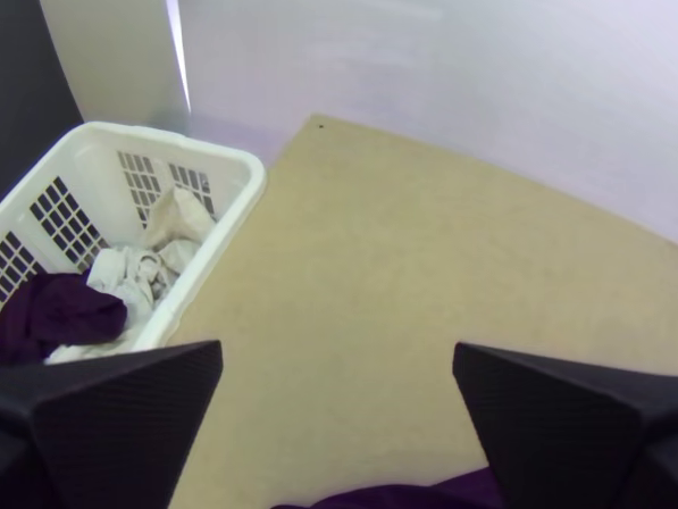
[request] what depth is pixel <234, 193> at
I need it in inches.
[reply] 19.9
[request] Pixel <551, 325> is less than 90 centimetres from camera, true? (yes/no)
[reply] Yes.
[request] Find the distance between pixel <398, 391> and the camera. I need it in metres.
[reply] 0.321
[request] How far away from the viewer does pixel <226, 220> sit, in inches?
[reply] 16.2
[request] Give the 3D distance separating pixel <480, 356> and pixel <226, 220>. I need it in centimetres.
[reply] 36.2
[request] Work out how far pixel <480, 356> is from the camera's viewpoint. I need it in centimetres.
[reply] 9.2
